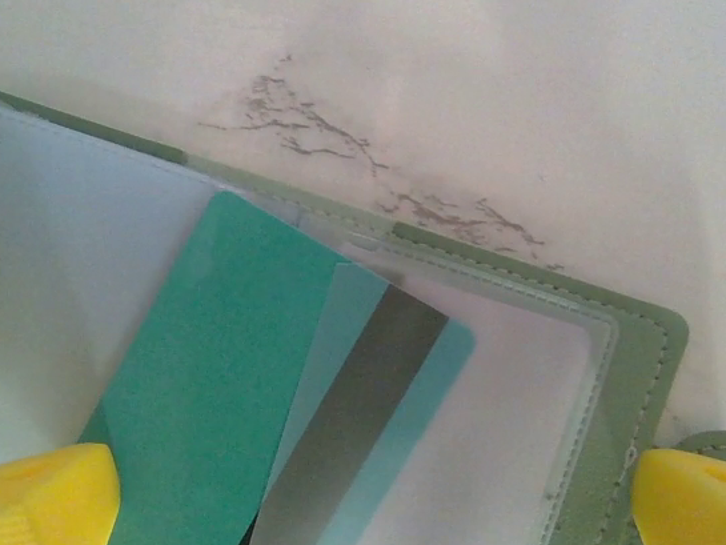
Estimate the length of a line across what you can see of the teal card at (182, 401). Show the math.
True size ≈ 3.3 cm
Edges: (120, 366), (275, 454)
Size in pixels = √((275 − 120)² + (454 − 366)²) = 178 px
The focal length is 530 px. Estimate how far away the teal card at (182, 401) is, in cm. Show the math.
Distance from the camera = focal length × true size / size in pixels = 530 × 3.3 / 178 = 9.8 cm
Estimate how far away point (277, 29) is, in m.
0.11
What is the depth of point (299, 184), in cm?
10.7
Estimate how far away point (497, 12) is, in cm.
10.4
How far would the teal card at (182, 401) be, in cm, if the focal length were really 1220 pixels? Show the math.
Distance from the camera = focal length × true size / size in pixels = 1220 × 3.3 / 178 = 22.6 cm
